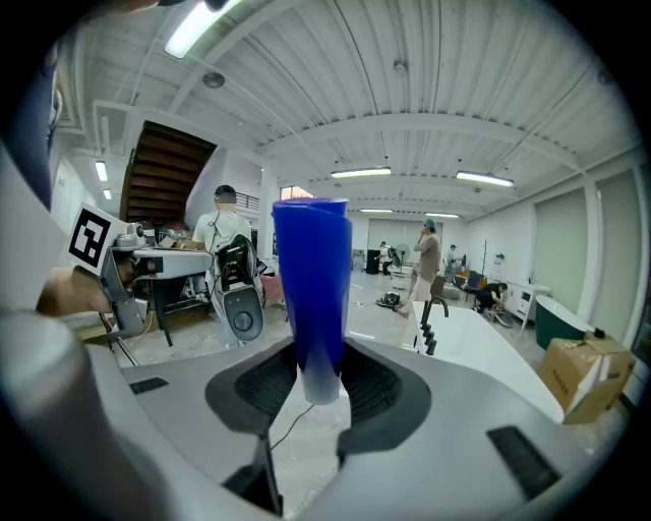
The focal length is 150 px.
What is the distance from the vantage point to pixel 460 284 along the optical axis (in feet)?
13.618

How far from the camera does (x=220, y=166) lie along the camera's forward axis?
6.845ft

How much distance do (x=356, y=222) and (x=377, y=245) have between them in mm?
1192

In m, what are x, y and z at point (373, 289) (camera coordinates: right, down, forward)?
(1.346, 0.708, 3.853)

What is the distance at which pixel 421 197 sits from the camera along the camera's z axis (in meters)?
4.076

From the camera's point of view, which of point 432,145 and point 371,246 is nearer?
point 432,145

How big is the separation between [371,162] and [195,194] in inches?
140.80

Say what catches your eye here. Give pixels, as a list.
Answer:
- bottle (312, 291)

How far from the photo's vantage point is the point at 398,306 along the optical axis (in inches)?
107.76

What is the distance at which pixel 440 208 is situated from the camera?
4112mm

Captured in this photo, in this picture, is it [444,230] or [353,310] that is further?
[444,230]

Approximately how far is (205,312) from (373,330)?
2397 millimetres

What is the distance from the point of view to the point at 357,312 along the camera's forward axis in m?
2.521

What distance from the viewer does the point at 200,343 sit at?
4.353 ft

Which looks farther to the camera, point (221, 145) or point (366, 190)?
point (366, 190)

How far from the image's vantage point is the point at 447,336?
1.133 m

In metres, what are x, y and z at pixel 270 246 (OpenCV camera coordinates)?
(-1.018, -0.305, 2.914)

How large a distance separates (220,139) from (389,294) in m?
4.043
